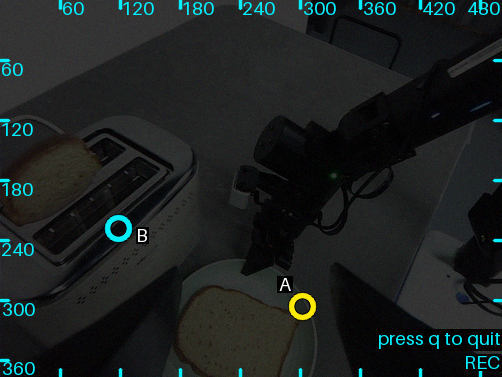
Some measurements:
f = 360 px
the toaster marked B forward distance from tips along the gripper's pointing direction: 0.218 metres
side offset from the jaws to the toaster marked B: left: 0.140 metres
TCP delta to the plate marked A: right: 0.064 metres / down: 0.264 metres / forward: 0.313 metres
